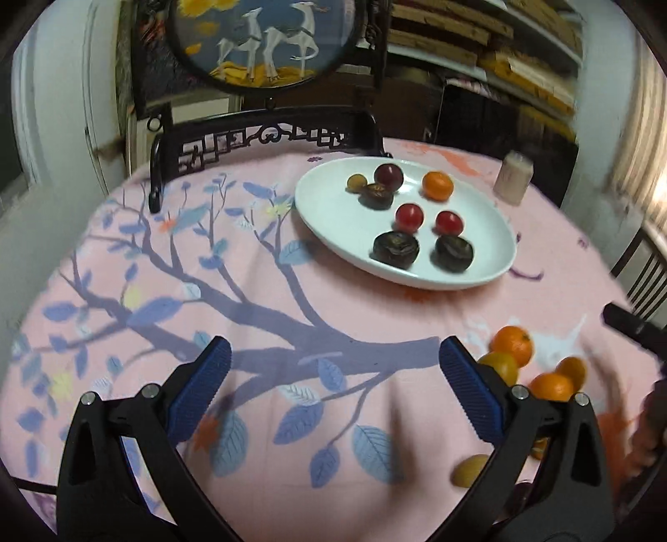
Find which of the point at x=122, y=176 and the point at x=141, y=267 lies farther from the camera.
the point at x=122, y=176
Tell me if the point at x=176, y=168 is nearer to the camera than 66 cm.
yes
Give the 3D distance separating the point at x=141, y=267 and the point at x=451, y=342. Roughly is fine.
about 27 cm
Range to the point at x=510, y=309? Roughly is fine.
about 21 cm
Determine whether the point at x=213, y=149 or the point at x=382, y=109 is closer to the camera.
the point at x=213, y=149
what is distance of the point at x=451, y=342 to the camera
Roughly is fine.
about 10 cm
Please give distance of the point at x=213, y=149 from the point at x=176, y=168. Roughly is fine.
about 7 cm
